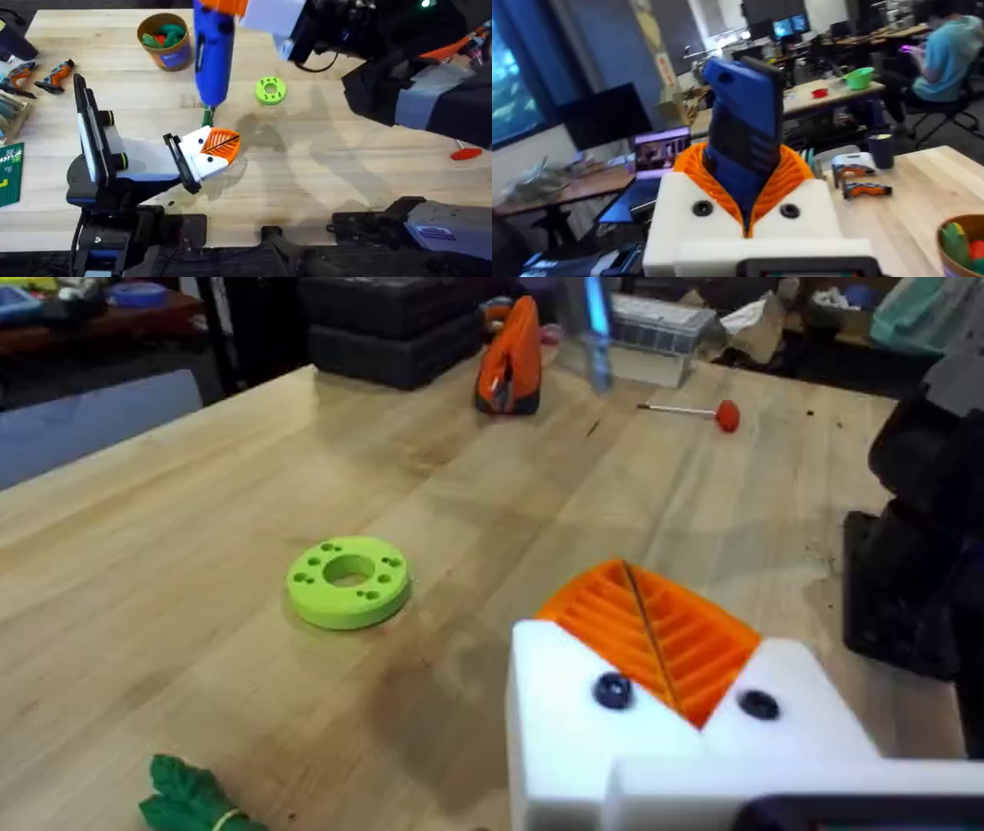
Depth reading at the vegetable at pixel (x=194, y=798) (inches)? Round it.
10 in

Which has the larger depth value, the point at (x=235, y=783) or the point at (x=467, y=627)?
The point at (x=467, y=627)

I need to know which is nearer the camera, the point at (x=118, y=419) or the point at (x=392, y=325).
The point at (x=392, y=325)

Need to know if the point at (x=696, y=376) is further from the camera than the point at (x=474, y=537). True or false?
True

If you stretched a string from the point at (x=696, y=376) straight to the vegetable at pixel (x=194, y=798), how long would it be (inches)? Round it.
33 in

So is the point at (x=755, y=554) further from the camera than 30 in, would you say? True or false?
False

